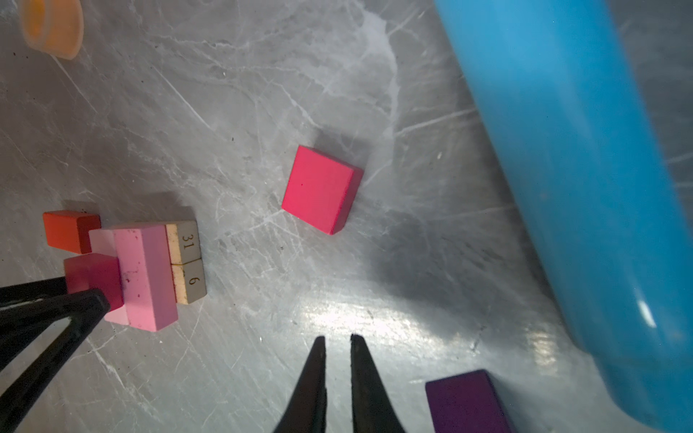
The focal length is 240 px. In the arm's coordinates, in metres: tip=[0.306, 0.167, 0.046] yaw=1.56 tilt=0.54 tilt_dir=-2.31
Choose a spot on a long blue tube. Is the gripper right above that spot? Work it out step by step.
Long blue tube: at (542, 59)
Spot straight below the gripper: (363, 307)
Gap right in the picture ~ 0.057 m
Gap up in the picture ~ 0.090 m
Picture right, in the arm's axes = (cos(yaw), sin(yaw)) = (cos(1.56), sin(1.56)) = (0.011, 1.000)
Picture up, in the arm's axes = (-sin(yaw), cos(yaw)) = (-1.000, 0.011)
Move = gap right * picture right + gap up * picture up = 0.057 * (0.011, 1.000) + 0.090 * (-1.000, 0.011) = (-0.089, 0.058) m
New position = tip + move = (0.306, 0.167) + (-0.089, 0.058) = (0.217, 0.225) m
Length of the move = sqrt((-0.089)**2 + 0.058**2) = 0.106 m
Lined up (within 0.02 m)? 0.106 >= 0.02, so no
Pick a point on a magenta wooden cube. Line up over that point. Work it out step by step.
Magenta wooden cube: at (92, 269)
Spot straight below the gripper: (363, 307)
Gap right in the picture ~ -0.155 m
Gap up in the picture ~ 0.010 m
Picture right, in the arm's axes = (cos(yaw), sin(yaw)) = (cos(1.56), sin(1.56)) = (0.011, 1.000)
Picture up, in the arm's axes = (-sin(yaw), cos(yaw)) = (-1.000, 0.011)
Move = gap right * picture right + gap up * picture up = -0.155 * (0.011, 1.000) + 0.010 * (-1.000, 0.011) = (-0.012, -0.155) m
New position = tip + move = (0.306, 0.167) + (-0.012, -0.155) = (0.294, 0.012) m
Length of the move = sqrt((-0.012)**2 + (-0.155)**2) = 0.155 m
Lined up before moving (within 0.02 m)? 0.155 >= 0.02, so no
